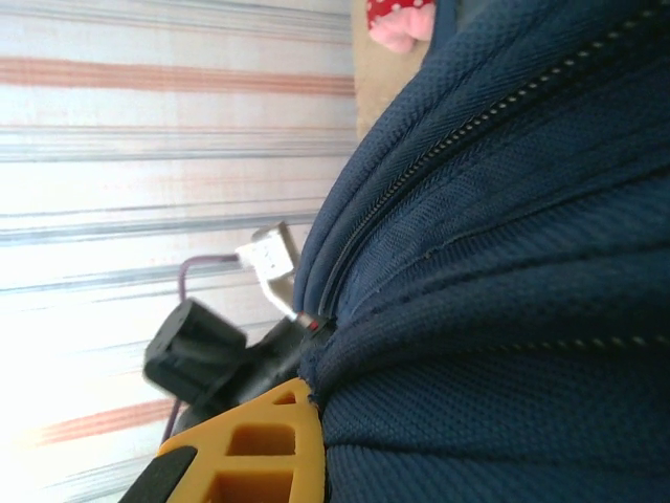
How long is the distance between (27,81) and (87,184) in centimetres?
15.3

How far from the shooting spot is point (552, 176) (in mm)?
63

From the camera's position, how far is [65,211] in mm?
591

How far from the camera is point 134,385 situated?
2.161 feet

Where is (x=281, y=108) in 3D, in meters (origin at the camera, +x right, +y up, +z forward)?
(-0.094, 0.240, 0.690)

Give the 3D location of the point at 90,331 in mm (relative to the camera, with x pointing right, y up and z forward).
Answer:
(-379, -125, 624)

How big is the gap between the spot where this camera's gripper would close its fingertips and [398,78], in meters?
0.531

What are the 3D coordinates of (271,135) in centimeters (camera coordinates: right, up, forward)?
(-11.0, 19.3, 69.0)

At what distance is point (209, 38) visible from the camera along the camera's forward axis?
2.080ft

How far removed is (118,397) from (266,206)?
391 mm

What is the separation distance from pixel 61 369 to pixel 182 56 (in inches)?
20.18

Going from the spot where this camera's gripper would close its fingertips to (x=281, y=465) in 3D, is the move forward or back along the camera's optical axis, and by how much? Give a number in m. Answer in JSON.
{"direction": "back", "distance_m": 0.035}

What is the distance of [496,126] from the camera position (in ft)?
0.230

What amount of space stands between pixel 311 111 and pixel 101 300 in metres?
0.458

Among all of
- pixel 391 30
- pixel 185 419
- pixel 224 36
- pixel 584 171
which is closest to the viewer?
pixel 584 171

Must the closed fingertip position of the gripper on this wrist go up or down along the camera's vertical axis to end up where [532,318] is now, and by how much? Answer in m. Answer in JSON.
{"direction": "up", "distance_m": 0.026}

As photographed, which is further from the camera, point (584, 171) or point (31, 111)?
point (31, 111)

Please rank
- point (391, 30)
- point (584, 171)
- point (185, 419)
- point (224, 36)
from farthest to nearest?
point (224, 36), point (391, 30), point (185, 419), point (584, 171)

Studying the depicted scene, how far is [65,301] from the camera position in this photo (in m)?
0.605

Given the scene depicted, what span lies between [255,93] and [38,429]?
622mm

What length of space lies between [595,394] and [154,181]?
2.214ft

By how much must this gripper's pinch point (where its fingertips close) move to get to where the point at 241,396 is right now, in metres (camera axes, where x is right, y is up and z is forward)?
(-0.072, -0.073, 0.209)

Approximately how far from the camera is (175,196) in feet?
2.122

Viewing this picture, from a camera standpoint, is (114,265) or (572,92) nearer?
(572,92)

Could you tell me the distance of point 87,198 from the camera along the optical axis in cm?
60.1

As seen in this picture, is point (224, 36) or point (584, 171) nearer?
point (584, 171)

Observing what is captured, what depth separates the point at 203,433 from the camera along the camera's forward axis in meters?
0.067
